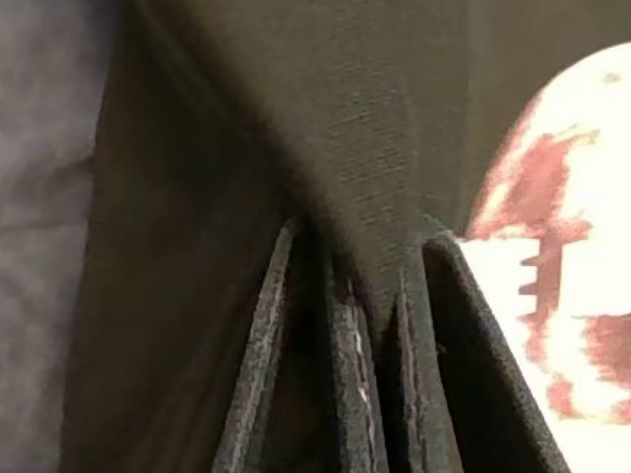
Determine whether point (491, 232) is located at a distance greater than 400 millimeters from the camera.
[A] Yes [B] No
[B]
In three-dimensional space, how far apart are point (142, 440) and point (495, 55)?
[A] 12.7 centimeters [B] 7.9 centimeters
[A]
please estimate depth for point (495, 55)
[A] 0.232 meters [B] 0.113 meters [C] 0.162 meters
[A]
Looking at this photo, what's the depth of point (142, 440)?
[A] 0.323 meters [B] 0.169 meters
[B]
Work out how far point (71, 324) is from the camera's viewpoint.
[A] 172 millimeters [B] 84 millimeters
[A]
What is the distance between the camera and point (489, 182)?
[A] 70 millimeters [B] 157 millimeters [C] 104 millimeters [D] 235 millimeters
[D]
